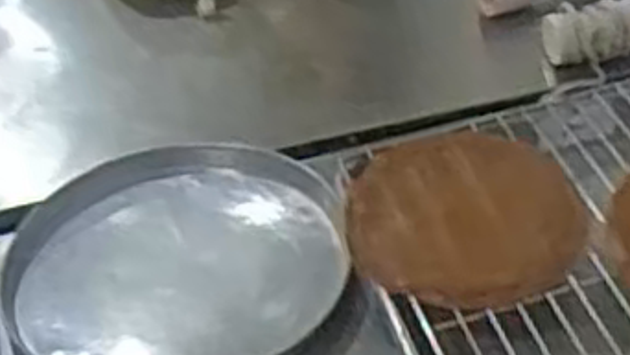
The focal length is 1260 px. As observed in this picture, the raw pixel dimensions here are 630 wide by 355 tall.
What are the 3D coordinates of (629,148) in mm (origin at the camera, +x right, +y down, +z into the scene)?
(245, -23, 988)

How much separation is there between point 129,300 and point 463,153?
0.265 metres

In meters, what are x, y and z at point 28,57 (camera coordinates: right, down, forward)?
(-0.270, -0.113, 1.180)

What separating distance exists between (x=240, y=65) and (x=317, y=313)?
1.261 feet

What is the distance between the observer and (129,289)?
91.5 centimetres

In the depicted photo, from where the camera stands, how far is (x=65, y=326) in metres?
0.902

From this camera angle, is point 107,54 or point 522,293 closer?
point 522,293

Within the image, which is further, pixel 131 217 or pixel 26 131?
pixel 26 131

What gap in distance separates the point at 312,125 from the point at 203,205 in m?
0.135

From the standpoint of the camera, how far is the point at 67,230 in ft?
3.161

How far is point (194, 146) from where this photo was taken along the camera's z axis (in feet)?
3.283

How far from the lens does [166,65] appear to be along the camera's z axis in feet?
3.859

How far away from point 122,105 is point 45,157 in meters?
0.083

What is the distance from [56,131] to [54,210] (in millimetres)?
98

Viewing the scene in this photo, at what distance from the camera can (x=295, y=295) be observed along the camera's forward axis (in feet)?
2.846

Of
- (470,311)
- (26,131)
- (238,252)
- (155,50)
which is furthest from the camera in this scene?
(155,50)

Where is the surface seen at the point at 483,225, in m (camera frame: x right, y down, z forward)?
(0.117, 0.033, 0.876)

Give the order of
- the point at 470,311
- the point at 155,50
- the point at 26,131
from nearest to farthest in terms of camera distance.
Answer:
the point at 470,311
the point at 26,131
the point at 155,50

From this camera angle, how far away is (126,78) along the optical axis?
1.145 m

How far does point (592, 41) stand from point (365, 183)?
251 mm

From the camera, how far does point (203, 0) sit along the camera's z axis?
3.819ft

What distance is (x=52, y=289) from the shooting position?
0.930 metres

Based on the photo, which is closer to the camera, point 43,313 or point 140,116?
point 43,313
